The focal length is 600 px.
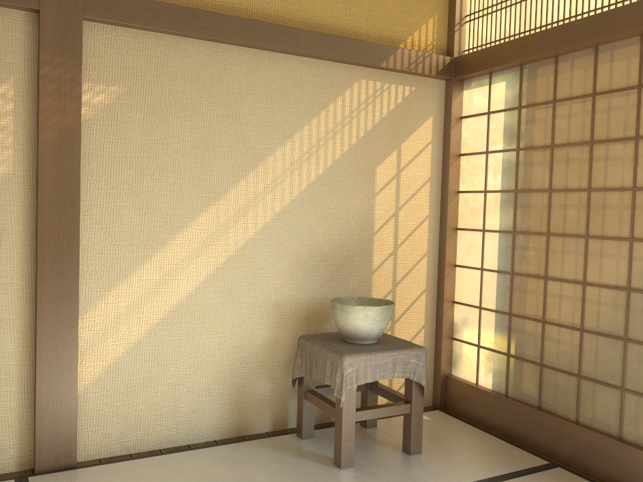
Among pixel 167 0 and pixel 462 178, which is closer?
pixel 167 0

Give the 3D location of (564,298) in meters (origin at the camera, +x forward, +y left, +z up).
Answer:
(3.35, -1.34, -0.32)

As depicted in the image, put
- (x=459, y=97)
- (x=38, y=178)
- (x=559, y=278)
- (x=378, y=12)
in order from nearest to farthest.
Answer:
(x=38, y=178), (x=559, y=278), (x=378, y=12), (x=459, y=97)

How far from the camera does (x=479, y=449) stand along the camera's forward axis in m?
3.42

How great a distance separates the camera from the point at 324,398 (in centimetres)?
333

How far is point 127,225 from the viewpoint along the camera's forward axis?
3.14m

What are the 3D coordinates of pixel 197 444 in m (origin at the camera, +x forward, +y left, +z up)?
(3.37, 0.69, -1.14)

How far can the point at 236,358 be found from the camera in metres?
3.48

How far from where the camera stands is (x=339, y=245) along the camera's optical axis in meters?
3.77

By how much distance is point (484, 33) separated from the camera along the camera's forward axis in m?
3.89

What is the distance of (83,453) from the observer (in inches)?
122

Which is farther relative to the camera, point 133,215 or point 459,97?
point 459,97

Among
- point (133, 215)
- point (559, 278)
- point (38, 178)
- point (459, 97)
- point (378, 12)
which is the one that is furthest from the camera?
point (459, 97)

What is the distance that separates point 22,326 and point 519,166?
9.41ft

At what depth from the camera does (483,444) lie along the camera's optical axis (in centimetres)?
349

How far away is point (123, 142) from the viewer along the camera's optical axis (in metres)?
3.11

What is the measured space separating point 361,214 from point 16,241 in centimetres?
196

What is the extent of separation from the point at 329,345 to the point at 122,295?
112cm

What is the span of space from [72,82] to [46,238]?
766 mm

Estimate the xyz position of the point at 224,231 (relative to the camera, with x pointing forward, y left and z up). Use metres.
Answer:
(3.40, 0.54, 0.05)

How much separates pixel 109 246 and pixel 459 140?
92.4 inches

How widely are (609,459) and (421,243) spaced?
167cm

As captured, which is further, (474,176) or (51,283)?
(474,176)
